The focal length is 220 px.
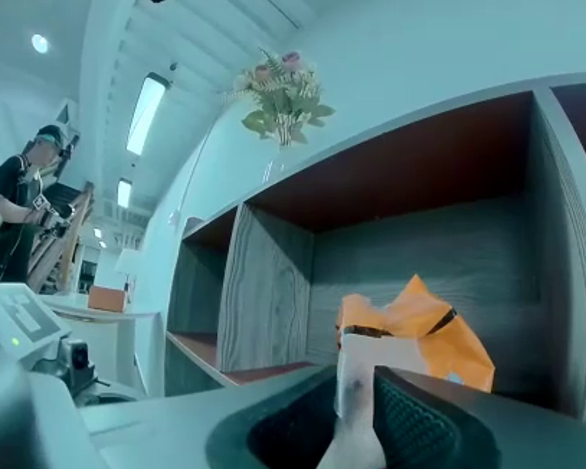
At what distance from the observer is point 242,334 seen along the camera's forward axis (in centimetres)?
25.2

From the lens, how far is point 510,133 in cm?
10.0

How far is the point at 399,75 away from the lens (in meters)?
0.345

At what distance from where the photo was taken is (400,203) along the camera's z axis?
22.9 centimetres

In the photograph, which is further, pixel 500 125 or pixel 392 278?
pixel 392 278

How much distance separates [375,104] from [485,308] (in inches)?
15.34

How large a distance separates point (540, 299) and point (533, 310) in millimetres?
12

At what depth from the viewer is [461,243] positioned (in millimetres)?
183

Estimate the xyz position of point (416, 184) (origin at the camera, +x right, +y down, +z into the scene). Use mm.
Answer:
(119, -53, 192)

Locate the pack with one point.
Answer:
[421, 333]

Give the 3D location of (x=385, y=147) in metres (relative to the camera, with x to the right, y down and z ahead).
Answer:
(0.069, -0.072, 0.159)

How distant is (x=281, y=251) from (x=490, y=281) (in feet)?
0.863

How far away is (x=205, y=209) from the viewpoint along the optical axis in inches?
38.44

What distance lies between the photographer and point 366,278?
264mm

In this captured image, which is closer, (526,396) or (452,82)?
(526,396)

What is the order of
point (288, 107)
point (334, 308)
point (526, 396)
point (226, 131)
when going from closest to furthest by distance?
1. point (526, 396)
2. point (334, 308)
3. point (288, 107)
4. point (226, 131)

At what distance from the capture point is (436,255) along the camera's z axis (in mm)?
201

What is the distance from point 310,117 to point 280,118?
0.055 metres
